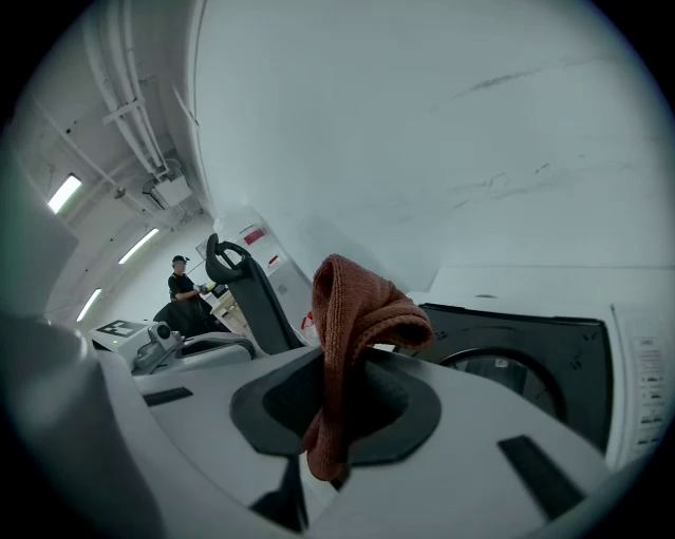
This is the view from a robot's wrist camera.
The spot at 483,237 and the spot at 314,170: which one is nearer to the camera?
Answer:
The nearer to the camera, of the spot at 483,237 and the spot at 314,170, is the spot at 483,237.
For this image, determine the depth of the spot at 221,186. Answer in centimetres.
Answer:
Looking through the camera, the spot at 221,186 is about 119.9cm away.
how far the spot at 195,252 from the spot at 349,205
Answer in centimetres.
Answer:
Taking depth into account, the spot at 195,252 and the spot at 349,205 are 490.0cm apart.
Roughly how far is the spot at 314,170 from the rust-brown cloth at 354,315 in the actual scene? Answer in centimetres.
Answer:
A string stretched from the spot at 314,170 to the rust-brown cloth at 354,315 would measure 45.6cm.
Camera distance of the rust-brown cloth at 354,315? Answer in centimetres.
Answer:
The rust-brown cloth at 354,315 appears at a camera distance of 8.8cm.
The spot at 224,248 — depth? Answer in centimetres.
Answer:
The z-distance from the camera to the spot at 224,248 is 52.6cm.
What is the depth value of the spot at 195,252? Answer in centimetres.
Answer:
The distance from the camera to the spot at 195,252 is 346.6cm.
